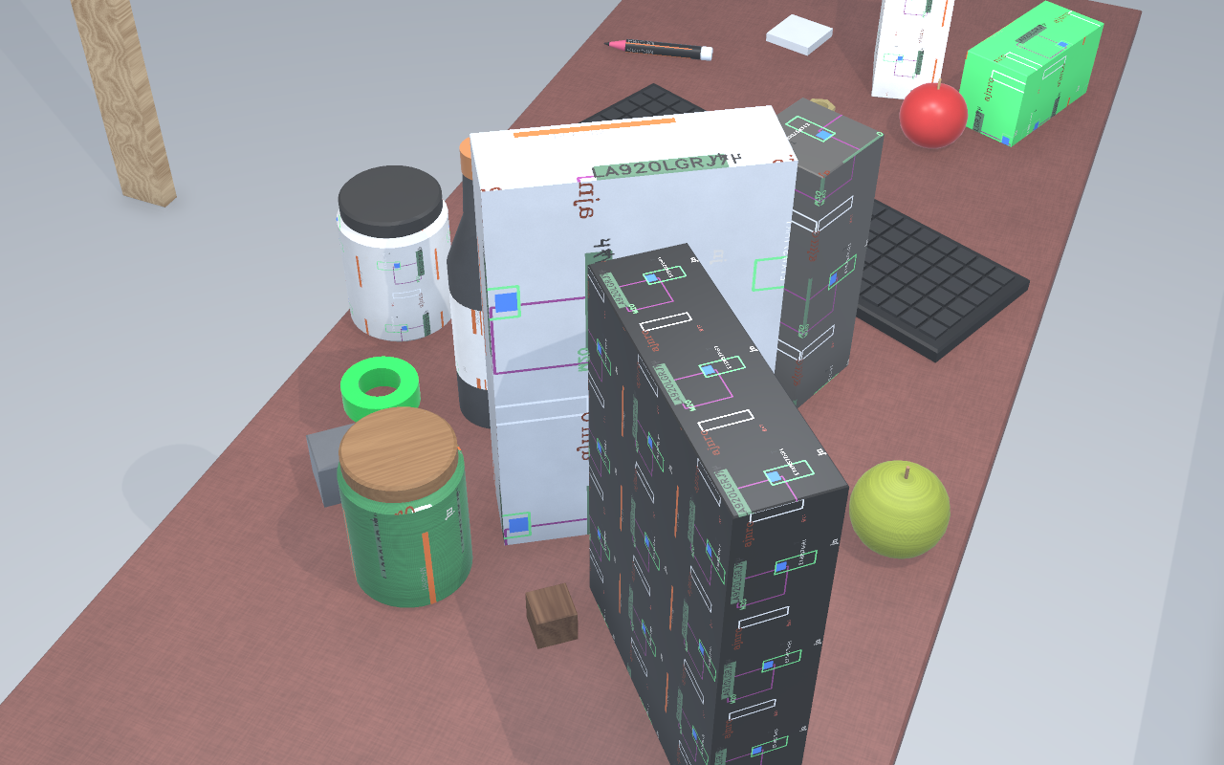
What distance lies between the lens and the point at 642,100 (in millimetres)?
1394

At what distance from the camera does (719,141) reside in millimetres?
837

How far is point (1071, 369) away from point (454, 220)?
1.18 metres

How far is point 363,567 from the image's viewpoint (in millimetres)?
943

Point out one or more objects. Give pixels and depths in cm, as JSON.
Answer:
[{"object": "cube", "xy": [552, 616], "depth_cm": 92.4}, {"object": "tile", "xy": [799, 34], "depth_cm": 150.4}]

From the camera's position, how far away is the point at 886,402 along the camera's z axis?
111.1 cm

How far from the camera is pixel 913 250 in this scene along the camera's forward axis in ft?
4.01

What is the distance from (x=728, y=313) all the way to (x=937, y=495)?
0.28m

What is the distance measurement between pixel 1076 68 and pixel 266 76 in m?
1.73

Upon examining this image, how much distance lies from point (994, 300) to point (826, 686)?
0.41 meters

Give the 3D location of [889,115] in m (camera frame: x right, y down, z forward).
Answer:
(0.270, -0.260, 1.409)

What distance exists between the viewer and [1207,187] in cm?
246.5

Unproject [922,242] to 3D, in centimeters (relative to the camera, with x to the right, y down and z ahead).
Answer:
(26.4, -11.9, 123.4)

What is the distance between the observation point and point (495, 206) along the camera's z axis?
2.653 feet

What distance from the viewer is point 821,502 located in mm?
669

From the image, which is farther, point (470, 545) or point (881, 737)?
point (470, 545)

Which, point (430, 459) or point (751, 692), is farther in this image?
point (430, 459)

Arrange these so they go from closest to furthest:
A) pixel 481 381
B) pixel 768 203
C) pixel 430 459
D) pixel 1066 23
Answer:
pixel 768 203
pixel 430 459
pixel 481 381
pixel 1066 23
